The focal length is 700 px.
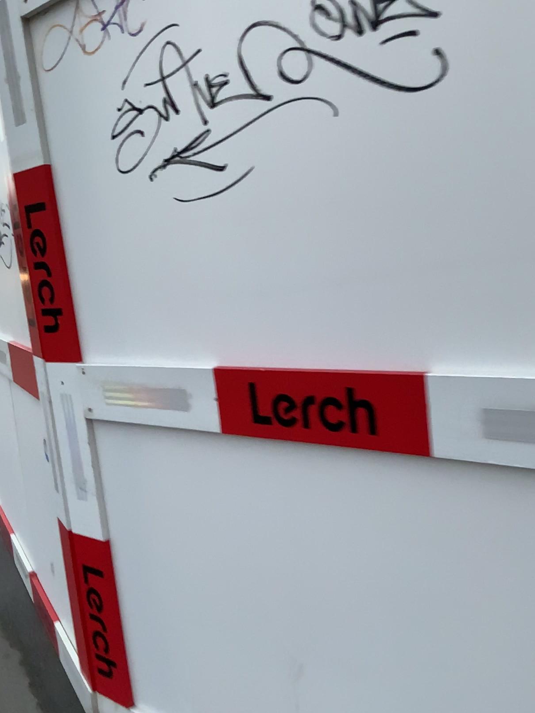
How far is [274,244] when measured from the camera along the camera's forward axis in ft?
4.48

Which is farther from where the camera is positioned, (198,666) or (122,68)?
(198,666)

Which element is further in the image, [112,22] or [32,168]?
[32,168]

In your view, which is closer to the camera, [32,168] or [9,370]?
[32,168]

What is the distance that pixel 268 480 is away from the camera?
150cm

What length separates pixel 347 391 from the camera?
1301mm

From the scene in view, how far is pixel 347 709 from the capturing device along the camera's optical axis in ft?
4.85

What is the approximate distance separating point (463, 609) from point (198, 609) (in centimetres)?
72

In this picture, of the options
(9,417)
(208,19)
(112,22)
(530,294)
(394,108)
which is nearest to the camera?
(530,294)

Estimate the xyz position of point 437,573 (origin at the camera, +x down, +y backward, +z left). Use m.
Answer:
(0.39, -1.28, -0.31)

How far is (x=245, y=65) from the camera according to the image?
132cm

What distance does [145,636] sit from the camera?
1895mm

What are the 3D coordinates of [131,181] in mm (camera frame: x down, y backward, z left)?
(-397, -1590, 307)

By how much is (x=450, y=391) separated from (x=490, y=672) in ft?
1.69

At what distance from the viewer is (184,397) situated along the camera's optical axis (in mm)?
1599

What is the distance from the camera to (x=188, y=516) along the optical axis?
1.69m

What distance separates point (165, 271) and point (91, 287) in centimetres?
28

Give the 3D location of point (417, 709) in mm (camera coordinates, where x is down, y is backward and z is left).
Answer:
(677, -1362, -287)

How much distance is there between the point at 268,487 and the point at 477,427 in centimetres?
52

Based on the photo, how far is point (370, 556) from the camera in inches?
53.7

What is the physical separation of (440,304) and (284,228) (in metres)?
0.35

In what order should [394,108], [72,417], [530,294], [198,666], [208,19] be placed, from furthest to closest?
[72,417], [198,666], [208,19], [394,108], [530,294]

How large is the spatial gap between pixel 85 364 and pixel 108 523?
445 millimetres
